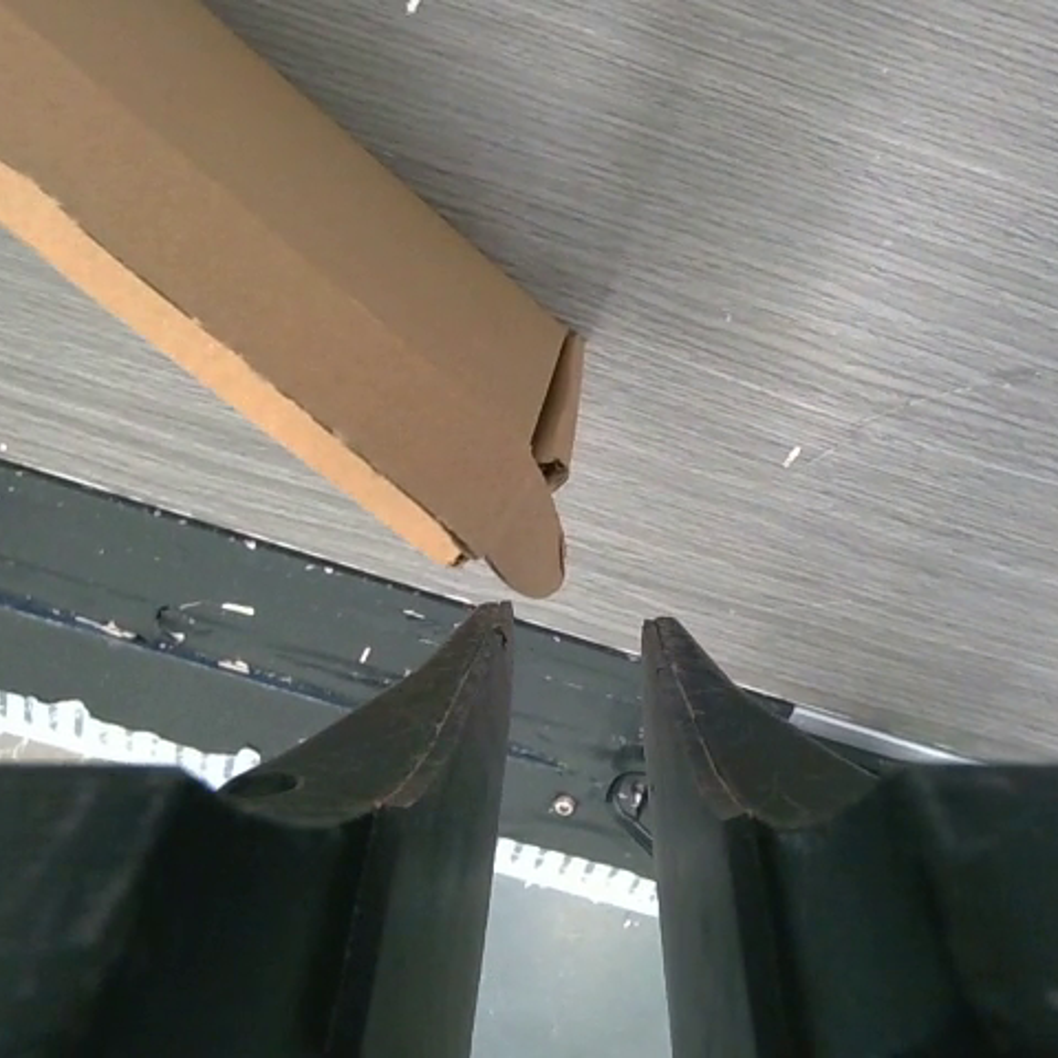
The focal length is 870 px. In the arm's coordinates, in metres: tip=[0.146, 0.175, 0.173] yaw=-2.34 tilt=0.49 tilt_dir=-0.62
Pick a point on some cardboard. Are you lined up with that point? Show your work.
Cardboard: at (117, 133)
Where the gripper would land: (617, 400)
Offset right in the image: about -0.093 m
Offset up in the image: about 0.080 m
Image right, in the arm's axes = (cos(yaw), sin(yaw)) = (cos(-2.34), sin(-2.34)) = (-0.696, -0.718)
Image up, in the arm's axes = (-sin(yaw), cos(yaw)) = (0.718, -0.696)
Move = offset right * image right + offset up * image up = -0.093 * (-0.696, -0.718) + 0.080 * (0.718, -0.696) = (0.122, 0.011) m
Goal = tip + move = (0.146, 0.175) + (0.122, 0.011) = (0.268, 0.186) m
Length of the move = sqrt(0.122^2 + 0.011^2) = 0.122 m
Lined up (within 0.02 m)? 0.122 >= 0.02, so no
